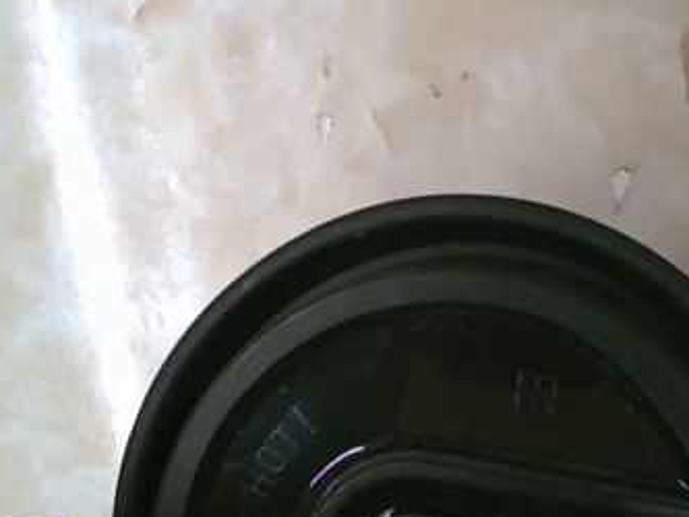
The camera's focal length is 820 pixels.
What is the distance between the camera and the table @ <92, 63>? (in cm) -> 22.5 cm
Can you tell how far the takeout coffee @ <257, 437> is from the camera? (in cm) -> 9.7 cm
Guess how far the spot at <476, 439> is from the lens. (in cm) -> 9.2 cm
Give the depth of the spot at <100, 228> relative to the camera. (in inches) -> 8.7 in
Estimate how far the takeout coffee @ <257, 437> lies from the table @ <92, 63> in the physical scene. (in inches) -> 6.2 in
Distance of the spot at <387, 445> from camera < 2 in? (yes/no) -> no
